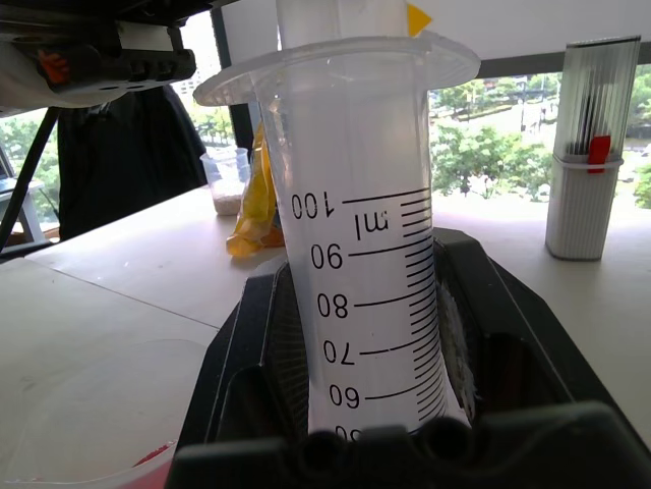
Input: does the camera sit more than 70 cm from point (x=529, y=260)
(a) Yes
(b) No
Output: b
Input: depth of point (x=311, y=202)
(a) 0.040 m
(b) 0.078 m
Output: b
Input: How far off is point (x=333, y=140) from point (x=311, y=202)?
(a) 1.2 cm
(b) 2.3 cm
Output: a
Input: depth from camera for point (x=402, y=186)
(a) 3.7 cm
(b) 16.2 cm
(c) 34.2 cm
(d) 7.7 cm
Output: d
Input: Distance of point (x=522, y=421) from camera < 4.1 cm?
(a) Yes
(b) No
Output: b
